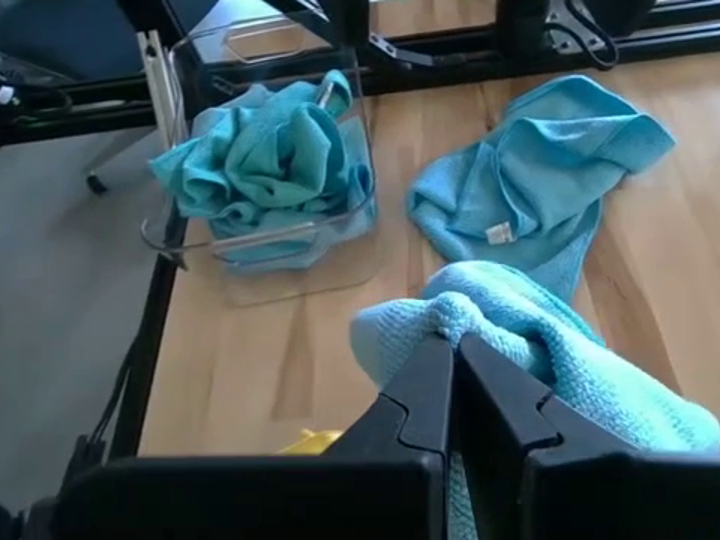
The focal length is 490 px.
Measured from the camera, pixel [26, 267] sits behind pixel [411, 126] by 119.1 cm.
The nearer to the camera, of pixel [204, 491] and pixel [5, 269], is pixel [204, 491].
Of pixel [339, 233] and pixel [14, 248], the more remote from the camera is pixel [14, 248].
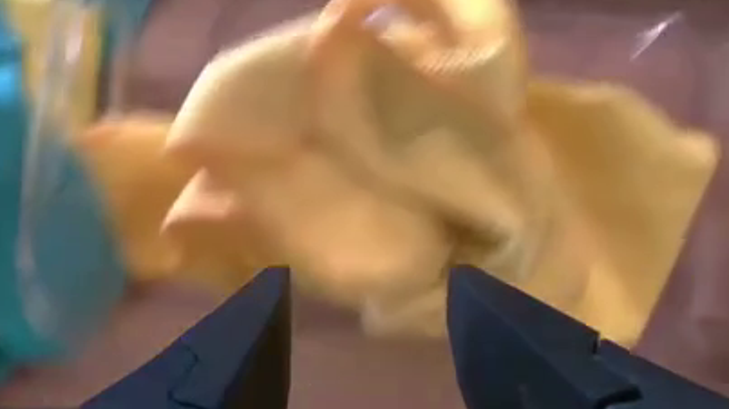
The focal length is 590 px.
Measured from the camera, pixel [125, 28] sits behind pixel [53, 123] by 5.9 cm.
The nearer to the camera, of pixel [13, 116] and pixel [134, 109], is pixel [13, 116].
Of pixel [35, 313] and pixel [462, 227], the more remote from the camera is pixel [35, 313].
